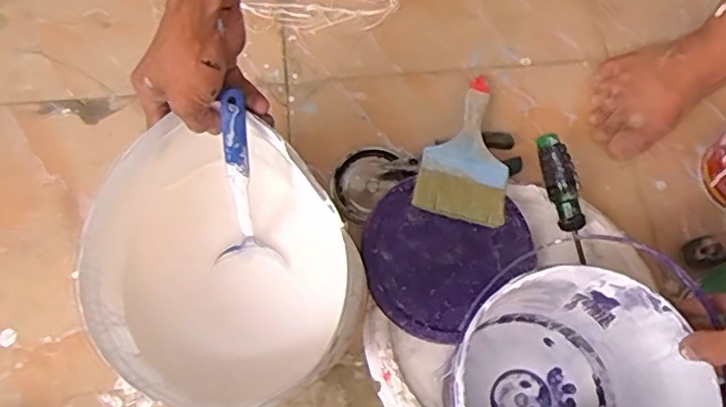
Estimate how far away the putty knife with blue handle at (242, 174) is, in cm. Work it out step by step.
Opposite edges: (235, 87), (233, 257)
Actual size across the view ≈ 15.6 cm
Apparent size = sqrt((235 - 233)^2 + (257 - 87)^2) = 170 px
Focal length ≈ 600 px
Distance from the camera = focal length * actual size / apparent size = 600 * 15.6 / 170 = 55.1 cm
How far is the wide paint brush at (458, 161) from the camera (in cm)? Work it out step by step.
Opposite edges: (483, 76), (448, 217)
Actual size across the view ≈ 16.3 cm
Apparent size = sqrt((483 - 448)^2 + (217 - 76)^2) = 145 px
Distance from the camera = focal length * actual size / apparent size = 600 * 16.3 / 145 = 67.4 cm
